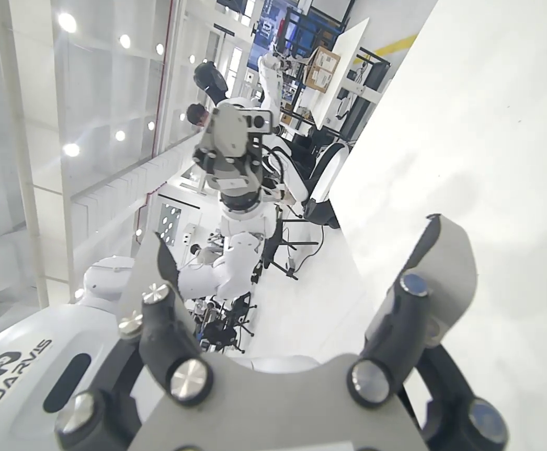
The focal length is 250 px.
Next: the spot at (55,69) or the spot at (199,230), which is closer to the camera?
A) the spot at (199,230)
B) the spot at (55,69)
B
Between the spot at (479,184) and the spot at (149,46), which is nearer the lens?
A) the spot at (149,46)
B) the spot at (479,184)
B
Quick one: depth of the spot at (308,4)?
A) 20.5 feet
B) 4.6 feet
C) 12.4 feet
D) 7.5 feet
C
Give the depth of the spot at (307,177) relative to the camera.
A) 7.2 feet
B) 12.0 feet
A
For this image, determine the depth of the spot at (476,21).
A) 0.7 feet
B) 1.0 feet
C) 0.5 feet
B
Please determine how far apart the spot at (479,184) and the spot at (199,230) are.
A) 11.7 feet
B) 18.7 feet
B
